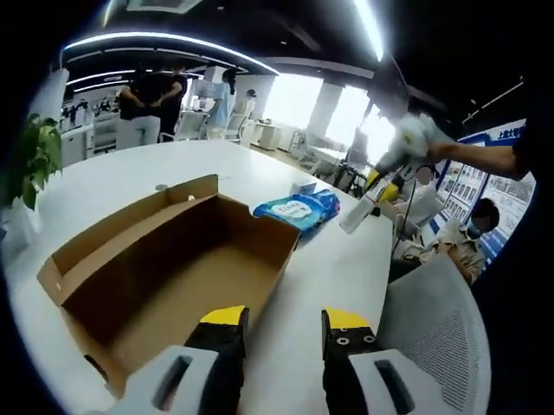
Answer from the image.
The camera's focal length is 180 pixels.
Judging from the image, how far is the surface at (210, 303) from the surface at (324, 164)? Use cm. No need to be exact.
233
The surface at (354, 157): more than 160 centimetres from the lens or not?
No.
Where along the depth axis is the surface at (246, 201), counting from the camera? Use cm. No need to be exact.
47
Estimate the camera's range to the surface at (371, 251). Use cm. No need to be exact.
45
Let me know whether the surface at (210, 303) is farther from the camera than 10 centimetres.
Yes.
What distance separates the surface at (324, 164) from the camera? Use cm. No need to be exact.
228
Identify whichever of the surface at (309, 197) and the surface at (173, 131) lies farther from the camera.
surface at (173, 131)
Say how far the surface at (354, 157) is from the surface at (173, 131). Use cm. No need to be exact.
216
